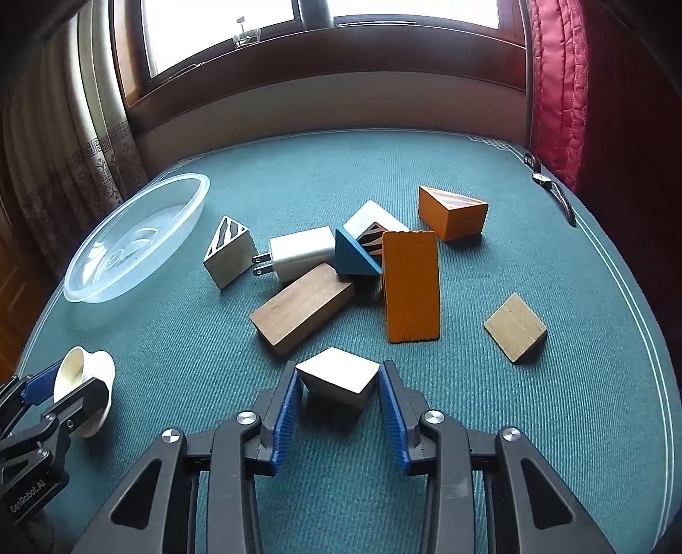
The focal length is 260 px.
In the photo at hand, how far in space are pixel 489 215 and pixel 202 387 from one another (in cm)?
26.2

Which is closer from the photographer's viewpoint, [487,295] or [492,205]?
[487,295]

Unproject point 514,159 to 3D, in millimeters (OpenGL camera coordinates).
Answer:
(270, 220, -302)

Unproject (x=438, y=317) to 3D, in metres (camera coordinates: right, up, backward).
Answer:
(0.052, -0.010, -0.134)

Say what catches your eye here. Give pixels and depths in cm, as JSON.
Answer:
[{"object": "brown wooden block", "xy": [303, 313], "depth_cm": 13.9}, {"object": "pale wooden block", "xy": [339, 374], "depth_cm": 11.0}, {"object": "blue wedge", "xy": [351, 259], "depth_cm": 14.6}, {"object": "white plug adapter", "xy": [303, 251], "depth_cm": 16.0}]

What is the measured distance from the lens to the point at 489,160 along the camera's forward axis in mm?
294

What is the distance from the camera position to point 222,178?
0.328 meters

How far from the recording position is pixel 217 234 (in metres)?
0.173

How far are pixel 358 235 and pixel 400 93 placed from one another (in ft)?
1.433

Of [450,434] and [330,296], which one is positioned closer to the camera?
[450,434]

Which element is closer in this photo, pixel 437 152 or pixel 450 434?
pixel 450 434

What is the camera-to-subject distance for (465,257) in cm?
17.3

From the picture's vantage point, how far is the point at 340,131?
411 millimetres

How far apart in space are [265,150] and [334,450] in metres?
0.445

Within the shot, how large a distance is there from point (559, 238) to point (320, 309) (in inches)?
8.97

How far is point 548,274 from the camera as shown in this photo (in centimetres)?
15.5

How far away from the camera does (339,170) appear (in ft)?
0.936

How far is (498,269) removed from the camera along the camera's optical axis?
0.163m
